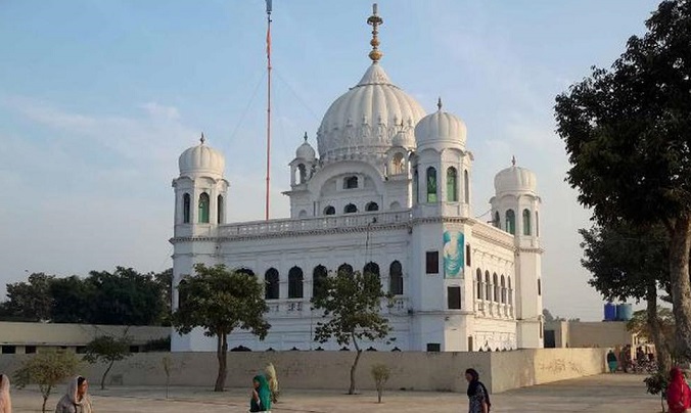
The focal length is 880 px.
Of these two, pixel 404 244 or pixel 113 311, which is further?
pixel 113 311

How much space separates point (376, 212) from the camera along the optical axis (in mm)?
42938

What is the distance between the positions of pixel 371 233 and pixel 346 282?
1119 cm

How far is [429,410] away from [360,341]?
18388mm

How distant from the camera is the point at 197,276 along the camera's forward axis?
108 ft

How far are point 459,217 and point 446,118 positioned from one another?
515cm

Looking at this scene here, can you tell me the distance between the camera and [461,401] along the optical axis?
87.0 feet

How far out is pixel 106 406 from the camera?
25.0 meters

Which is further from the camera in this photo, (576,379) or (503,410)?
(576,379)

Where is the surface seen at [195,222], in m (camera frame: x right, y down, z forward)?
(-8.00, 0.85, 47.06)

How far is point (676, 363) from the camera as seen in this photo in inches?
931

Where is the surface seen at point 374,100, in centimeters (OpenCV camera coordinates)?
(169, -615, 5122)

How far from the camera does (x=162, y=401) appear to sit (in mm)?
27203

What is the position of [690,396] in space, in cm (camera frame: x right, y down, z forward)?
(588, 323, 1501)

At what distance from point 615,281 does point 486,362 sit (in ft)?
34.5

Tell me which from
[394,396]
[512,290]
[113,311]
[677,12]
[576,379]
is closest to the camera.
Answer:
[677,12]

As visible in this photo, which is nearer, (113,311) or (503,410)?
(503,410)

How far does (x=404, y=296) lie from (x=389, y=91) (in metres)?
15.2

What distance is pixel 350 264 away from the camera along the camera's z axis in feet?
142

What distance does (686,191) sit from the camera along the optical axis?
67.8 ft

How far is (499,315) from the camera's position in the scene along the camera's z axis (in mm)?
45906

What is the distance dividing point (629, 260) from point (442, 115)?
40.0 ft

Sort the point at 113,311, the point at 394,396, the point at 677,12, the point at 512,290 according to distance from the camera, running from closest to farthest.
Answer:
the point at 677,12, the point at 394,396, the point at 512,290, the point at 113,311
